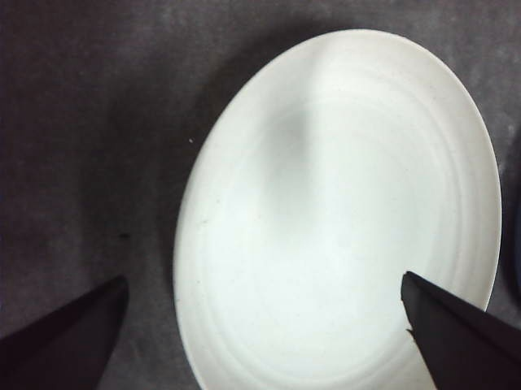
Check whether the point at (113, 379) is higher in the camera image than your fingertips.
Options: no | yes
no
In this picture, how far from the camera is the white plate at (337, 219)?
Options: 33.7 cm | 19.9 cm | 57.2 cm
19.9 cm
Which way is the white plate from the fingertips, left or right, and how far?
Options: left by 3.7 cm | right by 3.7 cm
right by 3.7 cm
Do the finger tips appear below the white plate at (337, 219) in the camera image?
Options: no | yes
yes
